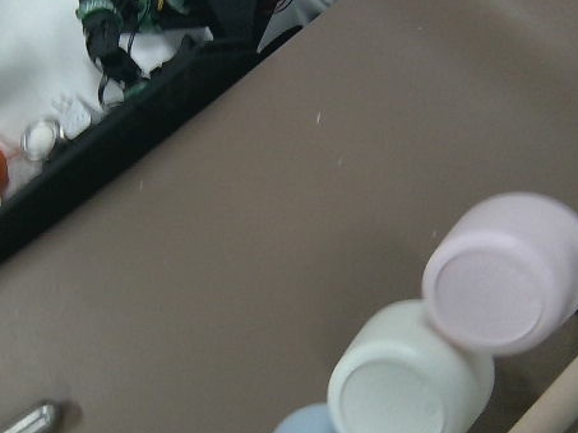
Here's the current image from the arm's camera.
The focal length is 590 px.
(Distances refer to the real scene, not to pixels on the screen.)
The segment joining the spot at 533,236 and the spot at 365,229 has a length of 18.2 cm.
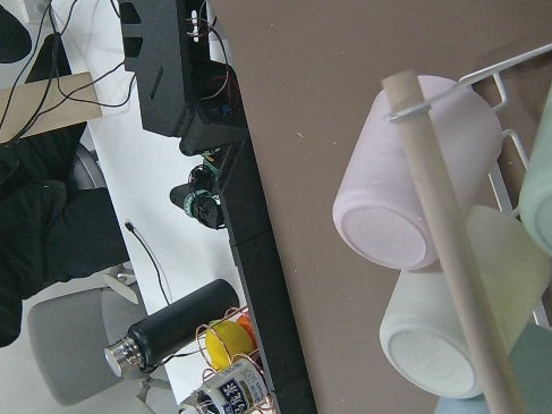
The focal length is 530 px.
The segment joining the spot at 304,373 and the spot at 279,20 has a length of 40.8 cm.
